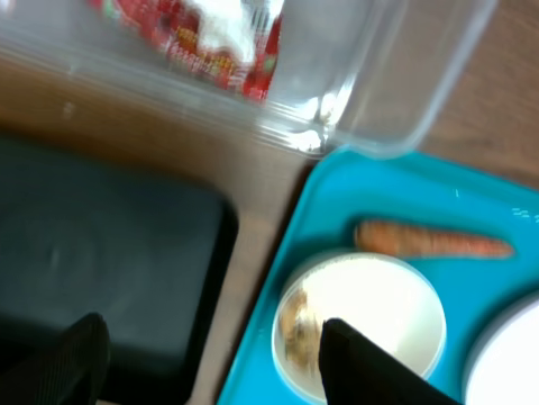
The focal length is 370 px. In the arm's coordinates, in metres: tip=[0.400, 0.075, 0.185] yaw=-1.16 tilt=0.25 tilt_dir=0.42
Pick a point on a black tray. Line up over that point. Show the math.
Black tray: at (48, 236)
Spot straight below the gripper: (214, 198)
Offset right in the picture ≈ -0.132 m
Offset up in the picture ≈ -0.034 m
Picture right, in the arm's axes = (cos(yaw), sin(yaw)) = (cos(-1.16), sin(-1.16)) = (0.399, -0.917)
Picture up, in the arm's axes = (-sin(yaw), cos(yaw)) = (0.917, 0.399)
Move = offset right * picture right + offset up * picture up = -0.132 * (0.399, -0.917) + (-0.034) * (0.917, 0.399) = (-0.084, 0.107) m
Goal = tip + move = (0.400, 0.075) + (-0.084, 0.107) = (0.316, 0.182) m
Length of the move = sqrt((-0.084)^2 + 0.107^2) = 0.136 m
Lined up already (within 0.02 m)? 0.136 >= 0.02, so no
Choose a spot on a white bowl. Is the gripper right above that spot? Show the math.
White bowl: at (365, 288)
Spot straight below the gripper: (214, 198)
Offset right in the picture ≈ 0.113 m
Offset up in the picture ≈ -0.063 m
Picture right, in the arm's axes = (cos(yaw), sin(yaw)) = (cos(-1.16), sin(-1.16)) = (0.399, -0.917)
Picture up, in the arm's axes = (-sin(yaw), cos(yaw)) = (0.917, 0.399)
Move = offset right * picture right + offset up * picture up = 0.113 * (0.399, -0.917) + (-0.063) * (0.917, 0.399) = (-0.013, -0.129) m
Goal = tip + move = (0.400, 0.075) + (-0.013, -0.129) = (0.387, -0.054) m
Length of the move = sqrt((-0.013)^2 + (-0.129)^2) = 0.130 m
Lined up (within 0.02 m)? 0.130 >= 0.02, so no
